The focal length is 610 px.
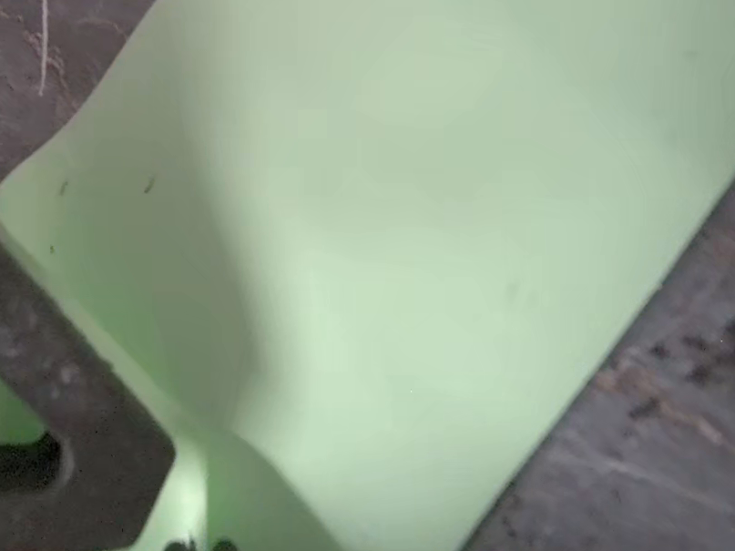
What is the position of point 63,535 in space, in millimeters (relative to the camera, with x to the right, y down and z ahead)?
(-38, 31, 73)

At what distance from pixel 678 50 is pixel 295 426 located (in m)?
0.080

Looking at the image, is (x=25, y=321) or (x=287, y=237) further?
(x=287, y=237)

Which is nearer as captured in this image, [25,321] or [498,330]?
[25,321]

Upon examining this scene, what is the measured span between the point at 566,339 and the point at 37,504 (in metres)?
0.076

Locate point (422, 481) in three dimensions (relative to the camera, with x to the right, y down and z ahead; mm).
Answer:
(7, 28, 99)

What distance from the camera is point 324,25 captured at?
0.369 feet

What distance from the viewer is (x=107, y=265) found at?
0.109 meters

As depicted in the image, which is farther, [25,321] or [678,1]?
[678,1]

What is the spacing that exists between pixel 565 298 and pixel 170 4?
0.290 feet

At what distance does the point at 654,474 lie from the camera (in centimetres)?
9.8

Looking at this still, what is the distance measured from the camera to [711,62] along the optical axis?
4.17 inches

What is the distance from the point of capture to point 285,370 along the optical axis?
103mm

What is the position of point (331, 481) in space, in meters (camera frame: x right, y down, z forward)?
(-0.007, 0.030, 0.099)

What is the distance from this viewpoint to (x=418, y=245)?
104mm

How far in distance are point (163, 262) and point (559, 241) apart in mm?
65

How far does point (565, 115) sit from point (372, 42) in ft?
0.109

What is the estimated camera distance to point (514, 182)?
0.105 m

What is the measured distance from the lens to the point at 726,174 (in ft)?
0.339

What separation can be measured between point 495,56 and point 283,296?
2.03 inches

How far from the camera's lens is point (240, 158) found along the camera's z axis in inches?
4.31
